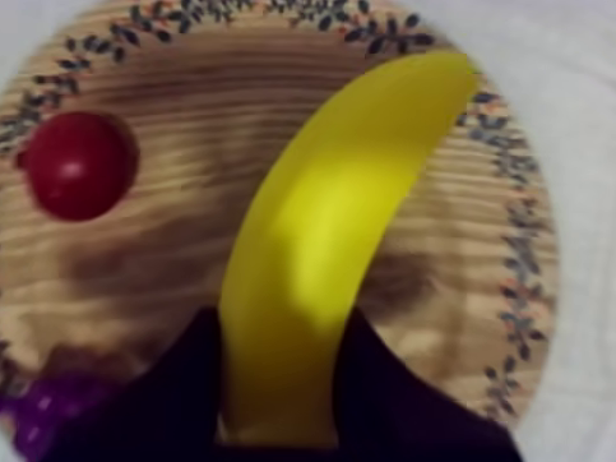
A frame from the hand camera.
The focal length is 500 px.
Seen from the camera, the surface at 475,179 lies at a depth of 21.2 cm.
The distance separating the surface at 475,17 and the surface at 157,104 is roughly 15.5 cm.
The z-distance from the camera to the surface at 296,28 is 20.4 cm.
As the crow flies, the surface at 475,179 to the surface at 73,102 is 18.7 cm.
Measured from the camera, the surface at 475,17 is 21.3 cm away.
From where the picture was taken, the surface at 73,102 is about 20.7 cm away.
